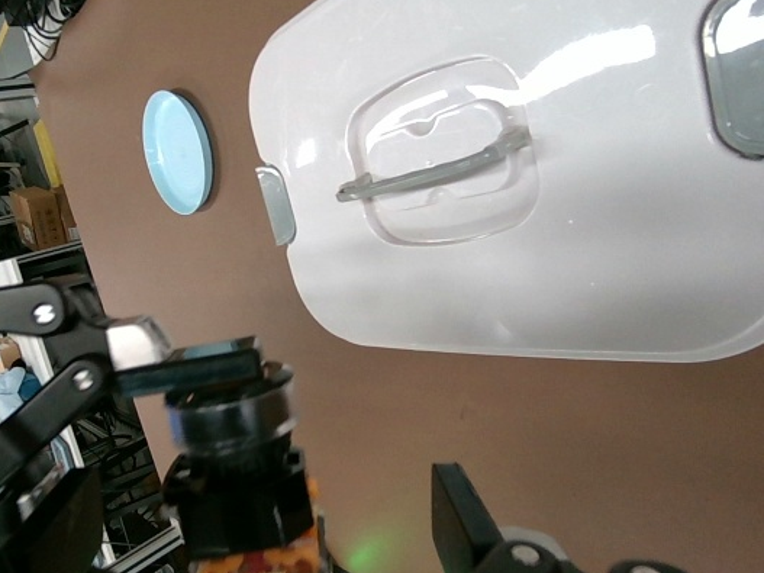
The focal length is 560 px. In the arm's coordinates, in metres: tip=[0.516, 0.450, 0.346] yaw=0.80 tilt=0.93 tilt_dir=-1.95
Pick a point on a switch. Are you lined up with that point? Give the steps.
Switch: at (244, 493)
Spot straight below the gripper: (587, 281)
Gap right in the image ≈ -0.014 m
Gap up in the image ≈ -0.020 m
Image right, in the arm's axes = (cos(yaw), sin(yaw)) = (cos(0.80), sin(0.80)) = (0.697, 0.717)
Image up, in the arm's axes = (-sin(yaw), cos(yaw)) = (-0.717, 0.697)
Move = gap right * image right + gap up * image up = -0.014 * (0.697, 0.717) + (-0.020) * (-0.717, 0.697) = (0.005, -0.024) m
New position = tip + move = (0.516, 0.450) + (0.005, -0.024) = (0.521, 0.426) m
Distance to move = sqrt(0.005^2 + (-0.024)^2) = 0.025 m
Lined up (within 0.02 m)? 0.025 >= 0.02, so no
